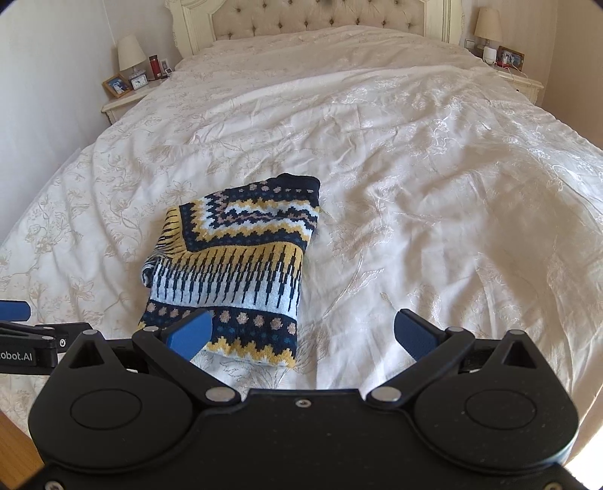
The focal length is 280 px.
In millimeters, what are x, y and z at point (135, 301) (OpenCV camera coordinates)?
(-239, 76, 340)

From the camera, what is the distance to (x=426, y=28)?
1.139m

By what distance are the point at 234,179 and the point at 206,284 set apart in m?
0.251

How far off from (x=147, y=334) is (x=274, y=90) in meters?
0.880

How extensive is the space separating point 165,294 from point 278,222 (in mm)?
156

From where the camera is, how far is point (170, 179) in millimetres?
497

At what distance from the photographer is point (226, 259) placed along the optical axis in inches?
11.76

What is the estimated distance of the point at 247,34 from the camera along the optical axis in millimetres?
1260

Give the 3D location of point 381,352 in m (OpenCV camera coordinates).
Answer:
(0.081, 0.110, 0.274)

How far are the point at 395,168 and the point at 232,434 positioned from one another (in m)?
0.480

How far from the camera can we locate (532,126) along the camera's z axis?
0.580 m

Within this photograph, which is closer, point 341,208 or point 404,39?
point 341,208

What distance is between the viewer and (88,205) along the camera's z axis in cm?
48.1

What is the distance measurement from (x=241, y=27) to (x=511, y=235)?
1685 millimetres

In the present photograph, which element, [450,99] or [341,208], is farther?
[450,99]

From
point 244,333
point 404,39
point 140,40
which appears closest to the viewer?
point 244,333

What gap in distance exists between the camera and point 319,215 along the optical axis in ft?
1.329

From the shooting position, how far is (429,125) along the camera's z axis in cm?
57.3

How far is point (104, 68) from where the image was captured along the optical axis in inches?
47.77

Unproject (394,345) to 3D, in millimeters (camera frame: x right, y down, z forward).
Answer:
(95, 104, 277)

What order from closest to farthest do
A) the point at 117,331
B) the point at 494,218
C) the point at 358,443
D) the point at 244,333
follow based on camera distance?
the point at 358,443, the point at 244,333, the point at 117,331, the point at 494,218

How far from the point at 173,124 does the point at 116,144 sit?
0.191 metres
